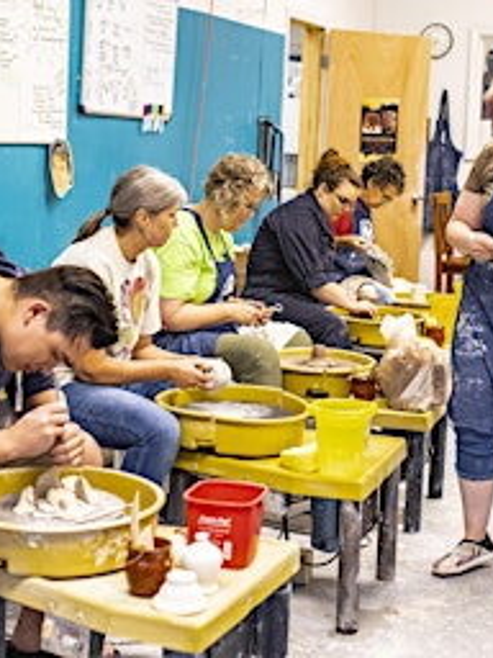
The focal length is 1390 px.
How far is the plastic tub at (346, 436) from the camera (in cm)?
356.8
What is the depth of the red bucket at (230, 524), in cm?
254.5
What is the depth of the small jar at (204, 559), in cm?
243.0
